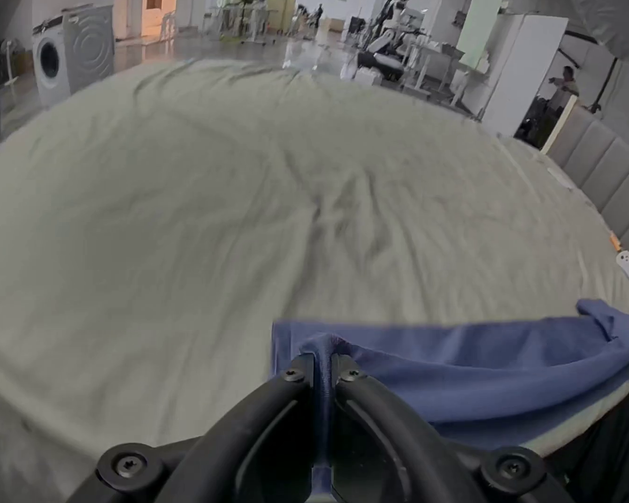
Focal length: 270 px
Input: Distance from the shirt at [479, 361] to the spot at pixel [311, 232]?
Output: Around 8.5 inches
Input: From this vantage point, how far off is the shirt at [479, 361]?
Output: Around 7.9 inches
Input: Checking: how far is the spot at pixel [246, 231] from my camera right now?
Output: Around 10.8 inches
Input: Range to the spot at pixel [279, 362]?
Output: Around 7.6 inches
Input: Which is farther from the spot the photo was taken from, the spot at pixel [221, 386] or the spot at pixel [320, 53]?
Output: The spot at pixel [320, 53]
